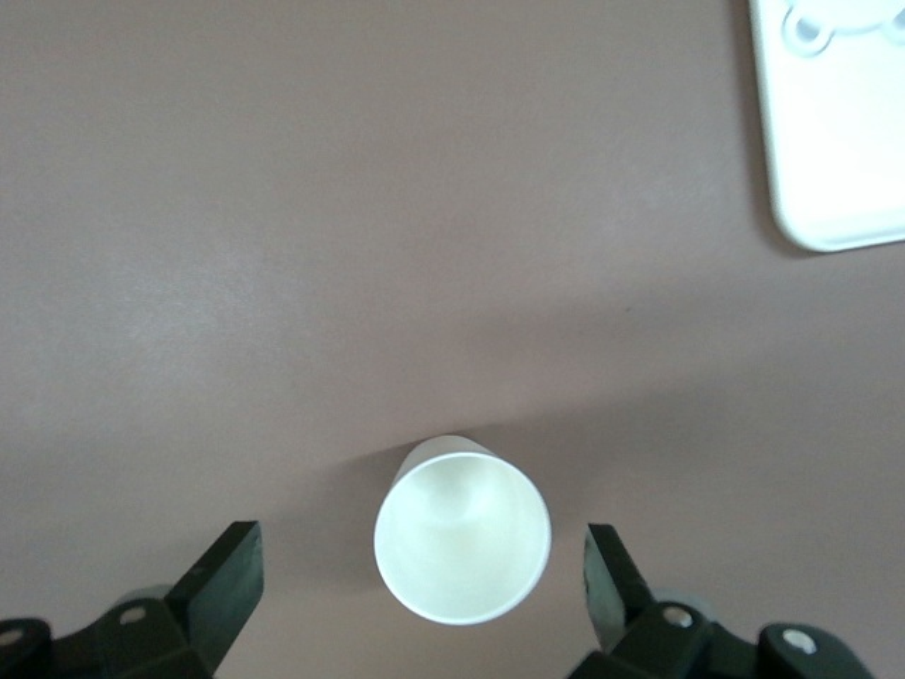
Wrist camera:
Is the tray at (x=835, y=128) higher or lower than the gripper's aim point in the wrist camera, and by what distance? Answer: 179 millimetres up
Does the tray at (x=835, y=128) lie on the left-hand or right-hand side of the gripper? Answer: right
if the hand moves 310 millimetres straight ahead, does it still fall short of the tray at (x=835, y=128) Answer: nope
